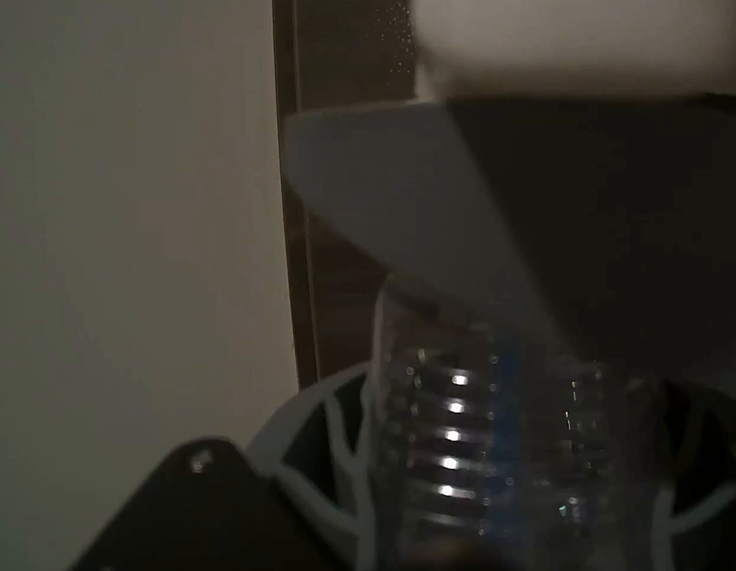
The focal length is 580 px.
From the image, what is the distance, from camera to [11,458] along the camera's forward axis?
0.338m

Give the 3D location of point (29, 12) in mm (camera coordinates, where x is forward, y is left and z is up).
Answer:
(286, 176, 132)

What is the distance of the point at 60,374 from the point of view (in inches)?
12.47

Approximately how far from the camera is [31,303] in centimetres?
31.3

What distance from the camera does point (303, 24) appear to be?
0.242 m

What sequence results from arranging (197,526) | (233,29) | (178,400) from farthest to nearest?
(178,400) → (233,29) → (197,526)

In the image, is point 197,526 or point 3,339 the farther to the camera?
point 3,339

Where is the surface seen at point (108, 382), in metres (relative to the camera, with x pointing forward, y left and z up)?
(0.307, 0.128, -0.048)

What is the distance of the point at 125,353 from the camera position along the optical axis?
0.300 m

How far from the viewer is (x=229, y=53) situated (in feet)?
0.850

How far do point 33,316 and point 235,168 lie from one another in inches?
5.49

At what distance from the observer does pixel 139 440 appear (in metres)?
0.308

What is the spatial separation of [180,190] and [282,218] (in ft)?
0.164

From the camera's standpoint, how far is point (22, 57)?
0.290 meters

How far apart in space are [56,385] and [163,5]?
0.648 feet

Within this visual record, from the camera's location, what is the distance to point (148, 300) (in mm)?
290

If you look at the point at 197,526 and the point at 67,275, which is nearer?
the point at 197,526

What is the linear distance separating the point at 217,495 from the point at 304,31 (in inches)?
8.28

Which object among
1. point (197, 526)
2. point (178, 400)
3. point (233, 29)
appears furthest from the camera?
point (178, 400)

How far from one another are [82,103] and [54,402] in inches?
6.03

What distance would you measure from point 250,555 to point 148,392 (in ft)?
0.810

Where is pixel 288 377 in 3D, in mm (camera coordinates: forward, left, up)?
(277, 36, -42)
